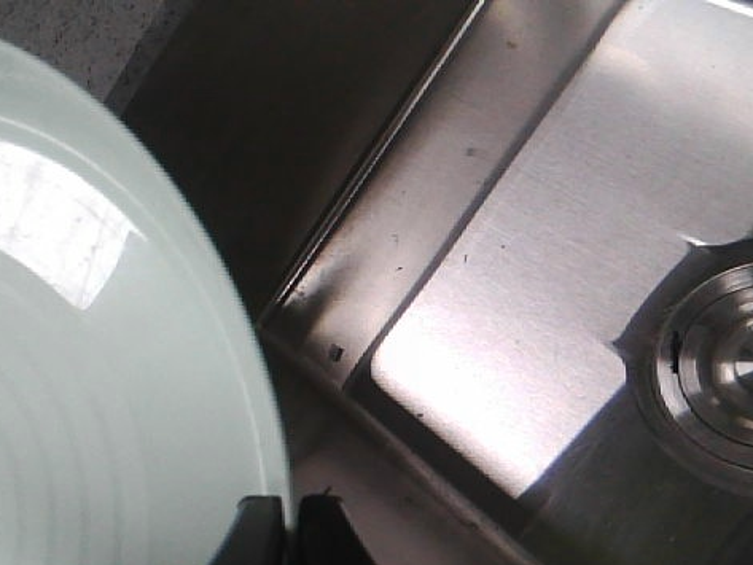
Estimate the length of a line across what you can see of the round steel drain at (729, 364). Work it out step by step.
Real span ≈ 10.1 cm
Edge pixels: (729, 271), (729, 462)
Span in pixels = 462 - 271 = 191 px
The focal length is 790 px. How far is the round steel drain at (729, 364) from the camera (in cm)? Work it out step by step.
Distance from the camera = focal length · real span / span in pixels = 790 · 10.1 / 191 = 41.8 cm
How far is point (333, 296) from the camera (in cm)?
54.1
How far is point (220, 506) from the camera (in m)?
0.146
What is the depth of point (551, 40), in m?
0.498
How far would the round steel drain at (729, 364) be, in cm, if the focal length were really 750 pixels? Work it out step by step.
Distance from the camera = focal length · real span / span in pixels = 750 · 10.1 / 191 = 39.7 cm
